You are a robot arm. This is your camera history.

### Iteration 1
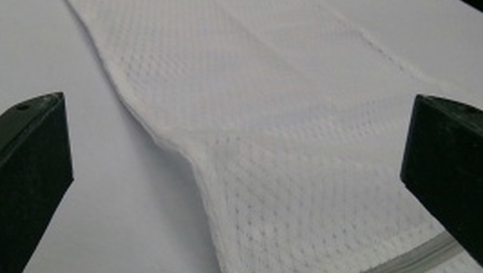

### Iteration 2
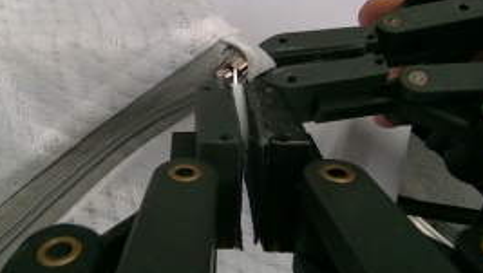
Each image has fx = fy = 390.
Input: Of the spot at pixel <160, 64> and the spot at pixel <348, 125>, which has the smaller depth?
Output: the spot at pixel <160, 64>
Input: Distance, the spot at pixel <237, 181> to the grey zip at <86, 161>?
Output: roughly 5.1 cm
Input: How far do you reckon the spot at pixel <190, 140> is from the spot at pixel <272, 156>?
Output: roughly 2.3 cm
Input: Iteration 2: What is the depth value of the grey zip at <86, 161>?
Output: roughly 10.9 cm
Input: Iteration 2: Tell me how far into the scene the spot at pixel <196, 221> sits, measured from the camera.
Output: roughly 6.2 cm
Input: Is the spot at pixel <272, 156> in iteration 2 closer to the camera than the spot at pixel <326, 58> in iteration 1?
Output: yes
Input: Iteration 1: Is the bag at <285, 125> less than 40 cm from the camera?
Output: yes
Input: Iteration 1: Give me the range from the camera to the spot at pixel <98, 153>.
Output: roughly 21.0 cm
